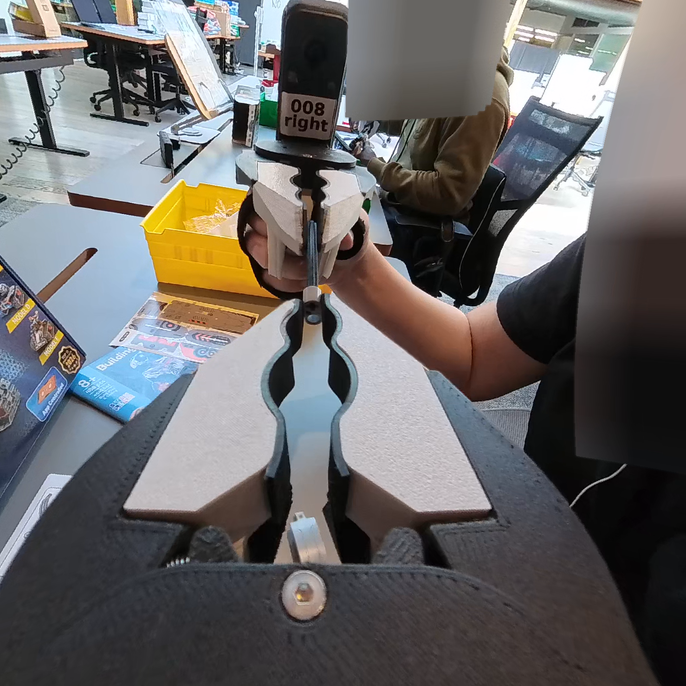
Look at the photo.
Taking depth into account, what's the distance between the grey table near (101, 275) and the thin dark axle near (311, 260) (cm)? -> 56.0 cm
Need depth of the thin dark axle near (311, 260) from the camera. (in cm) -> 15.8 cm
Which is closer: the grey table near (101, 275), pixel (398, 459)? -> Pixel (398, 459)
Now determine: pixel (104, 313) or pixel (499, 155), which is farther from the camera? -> Pixel (499, 155)
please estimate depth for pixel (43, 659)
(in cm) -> 4.3 cm
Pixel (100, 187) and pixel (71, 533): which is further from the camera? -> Pixel (100, 187)
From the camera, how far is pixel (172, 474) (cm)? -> 6.9 cm
